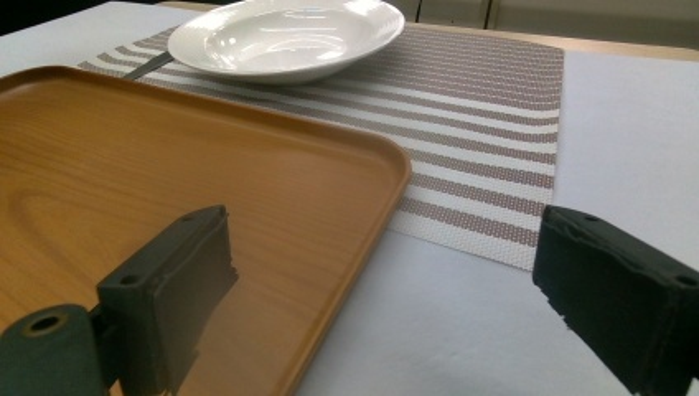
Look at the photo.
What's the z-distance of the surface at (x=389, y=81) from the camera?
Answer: 0.300 metres.
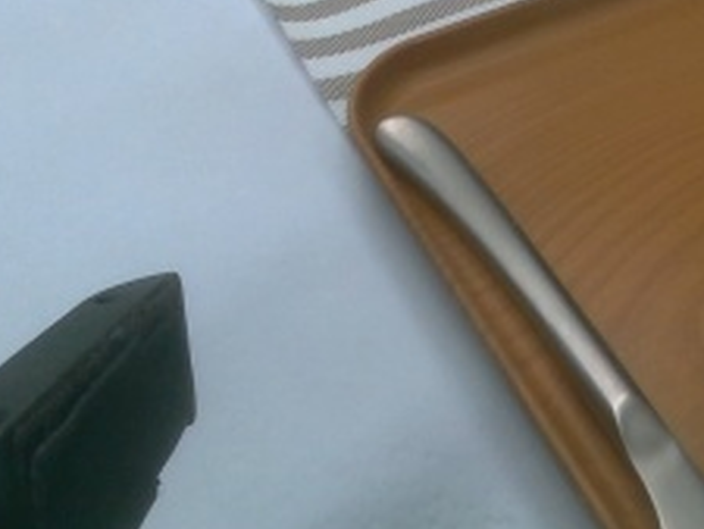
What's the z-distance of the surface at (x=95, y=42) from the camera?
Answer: 0.250 metres.
